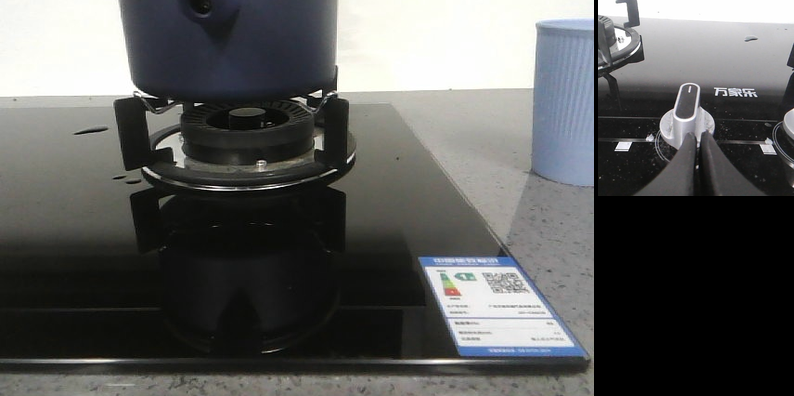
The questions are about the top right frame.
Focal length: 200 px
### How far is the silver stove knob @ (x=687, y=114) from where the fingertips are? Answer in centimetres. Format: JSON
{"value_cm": 2.2}

